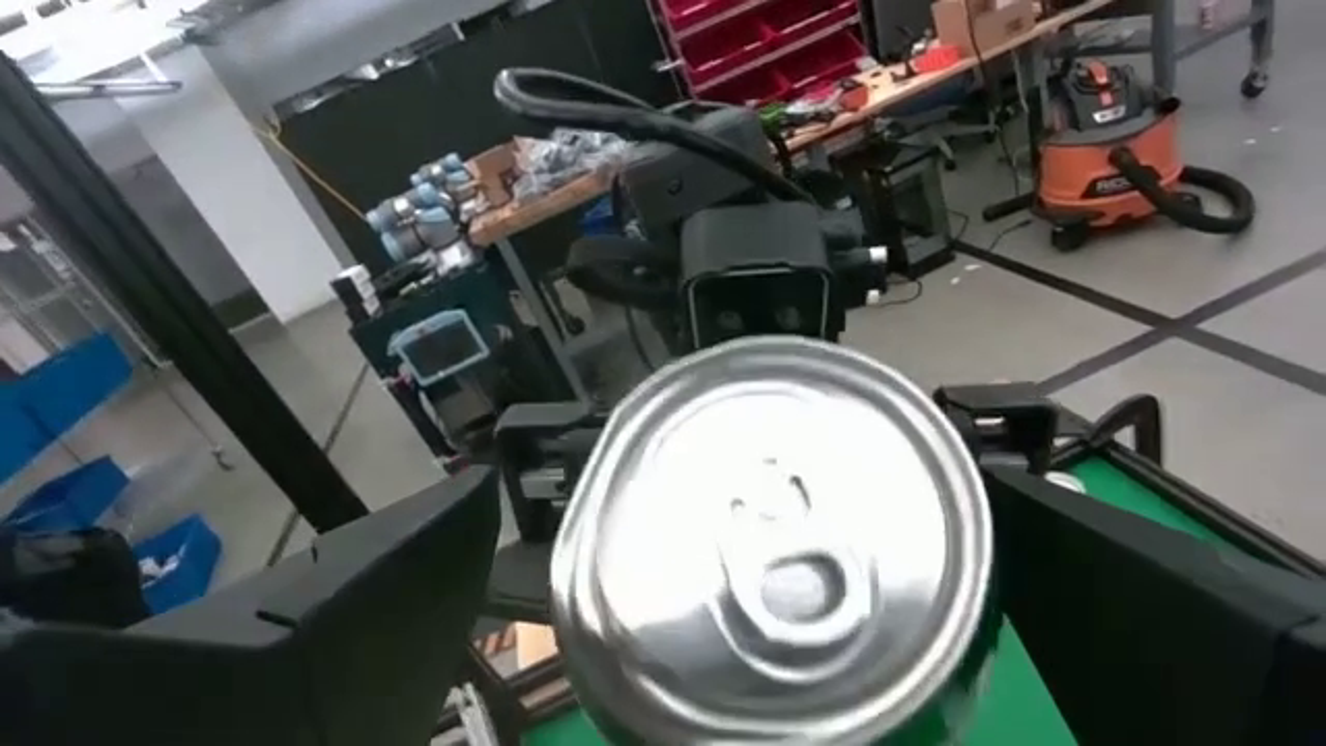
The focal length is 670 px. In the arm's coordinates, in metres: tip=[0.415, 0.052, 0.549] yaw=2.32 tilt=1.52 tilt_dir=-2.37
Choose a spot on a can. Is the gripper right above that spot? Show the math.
Can: at (775, 618)
Where the gripper would land: (729, 489)
Gap right in the picture ≈ 0.004 m
Gap up in the picture ≈ -0.031 m
Picture right, in the arm's axes = (cos(yaw), sin(yaw)) = (cos(2.32), sin(2.32)) = (-0.681, 0.732)
Picture up, in the arm's axes = (-sin(yaw), cos(yaw)) = (-0.732, -0.681)
Move = gap right * picture right + gap up * picture up = 0.004 * (-0.681, 0.732) + (-0.031) * (-0.732, -0.681) = (0.020, 0.024) m
Target = tip + move = (0.415, 0.052) + (0.020, 0.024) = (0.435, 0.076) m
Length of the move = sqrt(0.020^2 + 0.024^2) = 0.031 m
Lined up (within 0.02 m)? 0.031 >= 0.02, so no
